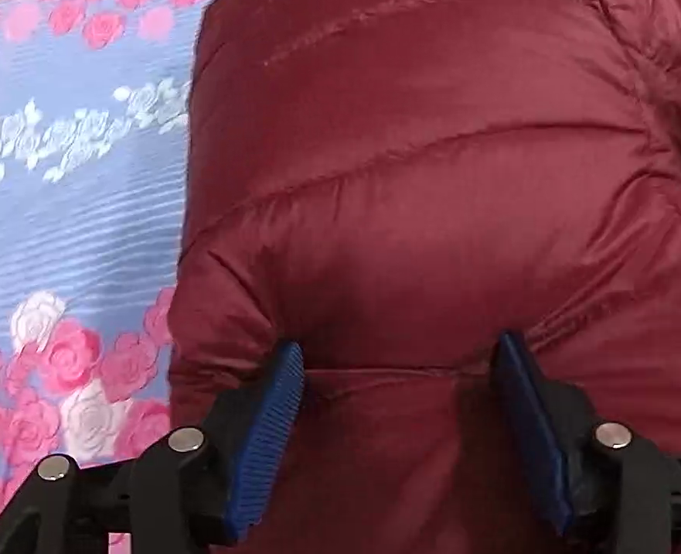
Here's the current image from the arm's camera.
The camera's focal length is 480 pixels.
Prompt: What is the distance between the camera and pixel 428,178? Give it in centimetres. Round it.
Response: 11 cm.

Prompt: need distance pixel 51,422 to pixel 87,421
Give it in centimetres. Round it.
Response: 2 cm or so.

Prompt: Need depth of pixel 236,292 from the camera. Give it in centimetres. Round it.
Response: 11 cm or so.

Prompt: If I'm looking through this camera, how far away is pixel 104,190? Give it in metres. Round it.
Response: Estimated at 0.23 m.

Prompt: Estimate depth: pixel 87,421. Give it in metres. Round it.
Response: Its depth is about 0.17 m.

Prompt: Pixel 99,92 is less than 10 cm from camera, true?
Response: No

